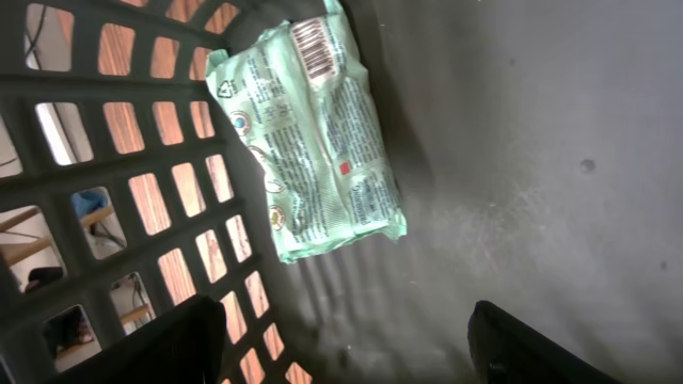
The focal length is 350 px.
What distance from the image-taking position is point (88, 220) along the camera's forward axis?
126mm

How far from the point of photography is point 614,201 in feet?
0.54

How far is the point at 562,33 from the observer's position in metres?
0.15

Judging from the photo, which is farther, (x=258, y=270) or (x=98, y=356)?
(x=258, y=270)

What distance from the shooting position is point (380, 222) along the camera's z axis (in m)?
0.16

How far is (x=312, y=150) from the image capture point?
17.4 cm

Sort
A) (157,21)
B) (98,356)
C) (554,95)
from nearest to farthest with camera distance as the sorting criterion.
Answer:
1. (98,356)
2. (157,21)
3. (554,95)

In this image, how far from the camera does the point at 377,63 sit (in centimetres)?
17.5

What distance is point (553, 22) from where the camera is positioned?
0.15 metres

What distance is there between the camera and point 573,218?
0.562 feet

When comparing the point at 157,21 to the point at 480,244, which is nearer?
the point at 157,21

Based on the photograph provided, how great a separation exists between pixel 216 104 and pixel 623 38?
193 millimetres

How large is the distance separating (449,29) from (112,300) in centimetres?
18.4

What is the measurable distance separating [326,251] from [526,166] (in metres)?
0.11

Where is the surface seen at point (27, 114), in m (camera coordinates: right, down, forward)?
(-0.100, -0.025, 0.109)

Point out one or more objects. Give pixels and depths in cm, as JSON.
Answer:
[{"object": "basket", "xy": [64, 91], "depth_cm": 11.8}, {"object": "packet", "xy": [319, 139], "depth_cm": 17.2}]

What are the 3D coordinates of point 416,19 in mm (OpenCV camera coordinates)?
(35, -83, 165)

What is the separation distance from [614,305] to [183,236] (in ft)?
0.71
